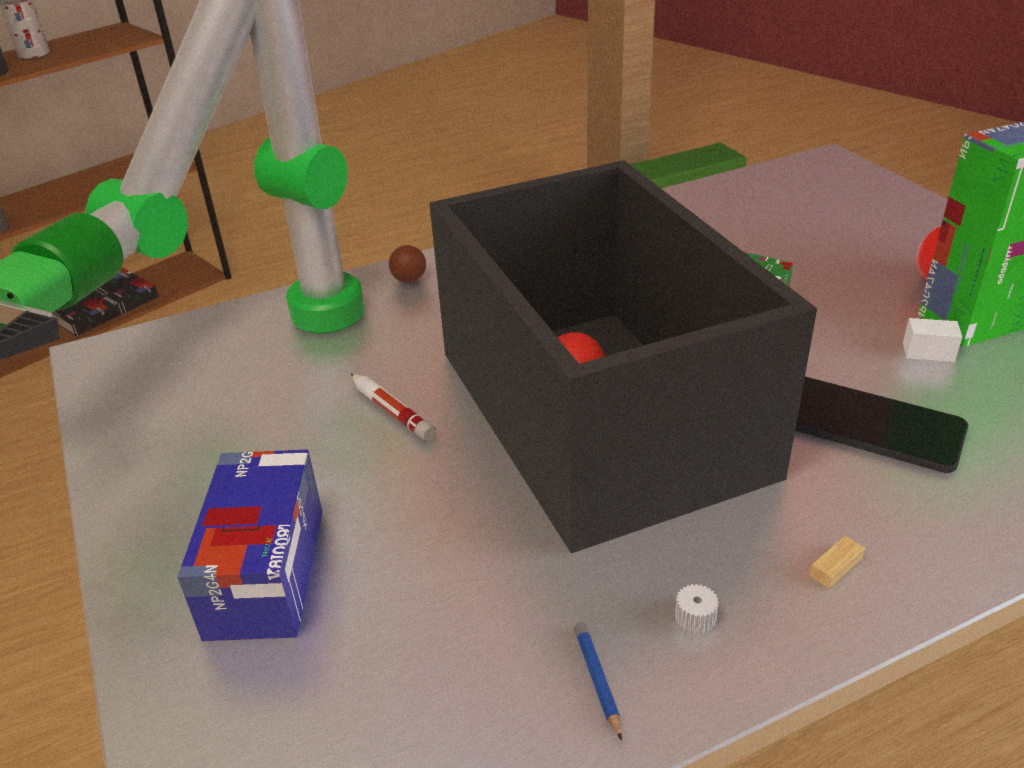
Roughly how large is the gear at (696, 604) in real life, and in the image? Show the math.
True size: about 3.2 cm
Edge pixels: (693, 632), (699, 586)
Size in pixels = sqrt((699 - 693)^2 + (632 - 586)^2) = 46 px
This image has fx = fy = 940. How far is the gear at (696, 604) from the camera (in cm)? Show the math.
Depth = focal length * true size / size in pixels = 940 * 3.2 / 46 = 65.4 cm
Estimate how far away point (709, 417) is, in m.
0.705
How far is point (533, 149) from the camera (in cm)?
311.4
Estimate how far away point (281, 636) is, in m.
0.675
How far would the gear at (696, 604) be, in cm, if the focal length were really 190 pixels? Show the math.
Depth = focal length * true size / size in pixels = 190 * 3.2 / 46 = 13.2 cm
